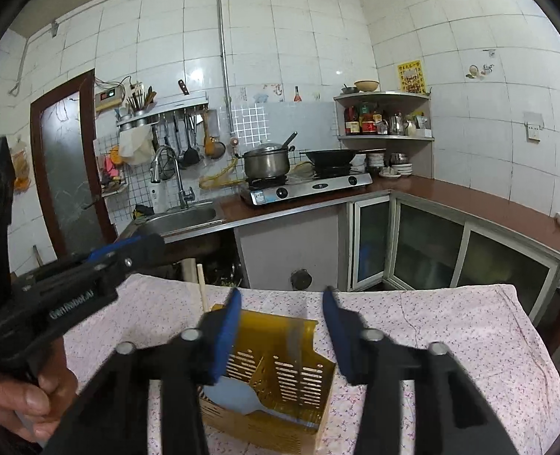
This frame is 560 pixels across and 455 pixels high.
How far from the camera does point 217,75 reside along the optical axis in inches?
47.94

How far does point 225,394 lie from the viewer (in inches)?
5.90

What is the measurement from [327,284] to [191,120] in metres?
1.321

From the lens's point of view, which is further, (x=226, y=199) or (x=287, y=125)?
(x=287, y=125)

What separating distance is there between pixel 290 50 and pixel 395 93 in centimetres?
81.7

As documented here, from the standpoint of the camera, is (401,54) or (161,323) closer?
(161,323)

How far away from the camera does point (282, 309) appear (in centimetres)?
42.8

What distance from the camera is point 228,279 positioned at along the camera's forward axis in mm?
1360

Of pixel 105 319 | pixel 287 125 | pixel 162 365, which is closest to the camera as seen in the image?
pixel 162 365

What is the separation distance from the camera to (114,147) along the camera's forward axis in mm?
1086

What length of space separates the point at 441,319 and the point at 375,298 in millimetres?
148

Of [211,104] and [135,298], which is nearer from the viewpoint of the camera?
[135,298]

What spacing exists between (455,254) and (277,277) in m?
0.951

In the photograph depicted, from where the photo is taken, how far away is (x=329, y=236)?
49.04 inches

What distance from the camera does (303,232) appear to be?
3.832 feet

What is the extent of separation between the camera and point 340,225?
1.246m

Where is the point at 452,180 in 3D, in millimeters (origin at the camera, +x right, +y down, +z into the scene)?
(1236, -347, 1268)

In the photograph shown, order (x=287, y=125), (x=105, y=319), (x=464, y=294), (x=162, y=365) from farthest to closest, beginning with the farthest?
(x=287, y=125), (x=105, y=319), (x=464, y=294), (x=162, y=365)

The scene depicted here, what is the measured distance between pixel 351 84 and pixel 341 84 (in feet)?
0.335

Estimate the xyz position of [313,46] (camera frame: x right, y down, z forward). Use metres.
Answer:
(0.262, -1.412, 1.348)

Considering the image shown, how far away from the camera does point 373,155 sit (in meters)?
1.641

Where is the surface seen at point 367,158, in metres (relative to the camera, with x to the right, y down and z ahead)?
(0.704, -0.557, 1.676)

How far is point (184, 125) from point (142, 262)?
4.380 ft
